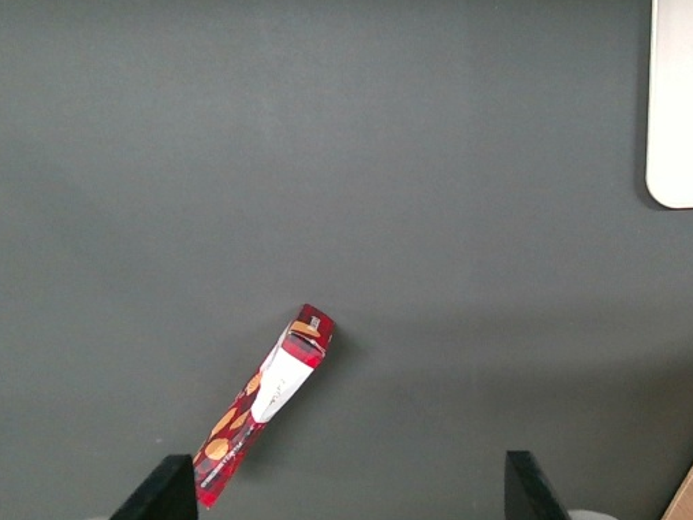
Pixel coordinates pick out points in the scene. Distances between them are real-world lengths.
Going straight from the spot at pixel (436, 513) to the spot at pixel (535, 438) covers 15 centimetres.
The spot at pixel (241, 67) appears at a camera distance of 57 centimetres.
The camera is separated from the spot at pixel (205, 450) by 56 centimetres.
